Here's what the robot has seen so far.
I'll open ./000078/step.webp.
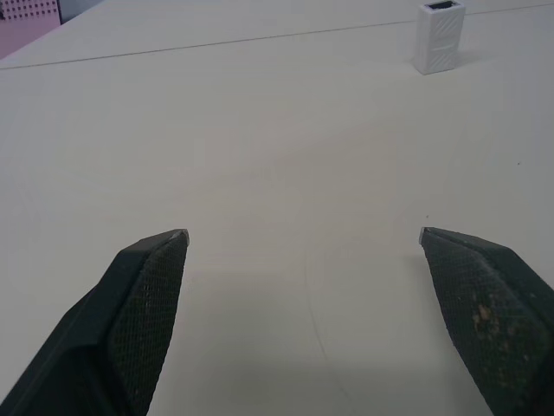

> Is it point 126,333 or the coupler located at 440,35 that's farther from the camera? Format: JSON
{"value": "coupler located at 440,35"}
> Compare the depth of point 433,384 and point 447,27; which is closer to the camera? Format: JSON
{"value": "point 433,384"}
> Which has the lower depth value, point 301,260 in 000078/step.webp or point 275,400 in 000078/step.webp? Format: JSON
{"value": "point 275,400 in 000078/step.webp"}
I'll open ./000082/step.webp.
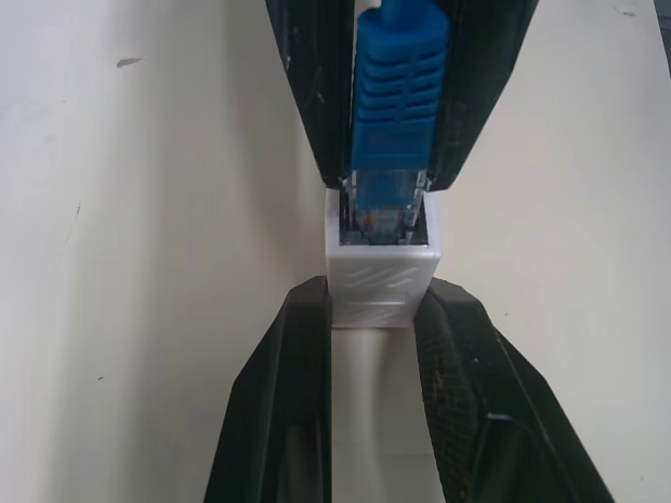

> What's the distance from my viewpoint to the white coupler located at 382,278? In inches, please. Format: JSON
{"value_in": 3.2}
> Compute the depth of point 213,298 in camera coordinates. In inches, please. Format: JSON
{"value_in": 4.1}
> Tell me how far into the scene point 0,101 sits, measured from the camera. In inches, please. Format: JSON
{"value_in": 4.6}
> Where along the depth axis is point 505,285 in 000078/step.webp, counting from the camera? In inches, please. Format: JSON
{"value_in": 2.5}
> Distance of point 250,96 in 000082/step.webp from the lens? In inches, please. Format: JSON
{"value_in": 4.8}
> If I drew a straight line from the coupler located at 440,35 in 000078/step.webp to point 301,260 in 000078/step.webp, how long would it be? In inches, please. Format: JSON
{"value_in": 6.5}
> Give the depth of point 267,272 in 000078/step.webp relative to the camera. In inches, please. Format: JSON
{"value_in": 4.8}
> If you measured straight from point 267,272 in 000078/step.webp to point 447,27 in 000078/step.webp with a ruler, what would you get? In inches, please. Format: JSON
{"value_in": 7.0}
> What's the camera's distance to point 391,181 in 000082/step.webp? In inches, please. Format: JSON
{"value_in": 2.6}
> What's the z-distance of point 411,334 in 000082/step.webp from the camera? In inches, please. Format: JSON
{"value_in": 4.0}
